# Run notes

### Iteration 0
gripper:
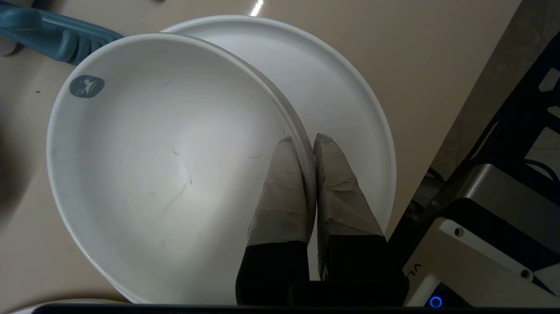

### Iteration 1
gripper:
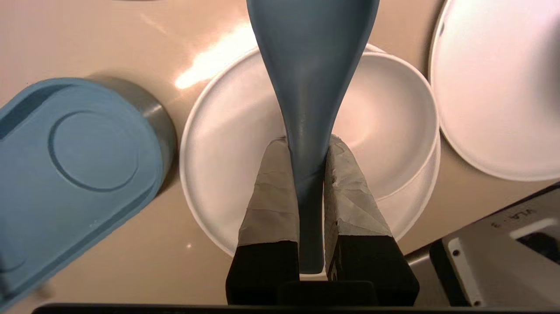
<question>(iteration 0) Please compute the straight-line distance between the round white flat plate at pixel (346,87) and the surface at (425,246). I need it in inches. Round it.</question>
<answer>About 8in</answer>
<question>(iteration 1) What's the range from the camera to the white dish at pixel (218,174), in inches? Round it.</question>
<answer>About 11in</answer>
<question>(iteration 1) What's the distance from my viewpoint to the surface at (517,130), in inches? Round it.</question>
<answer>About 11in</answer>
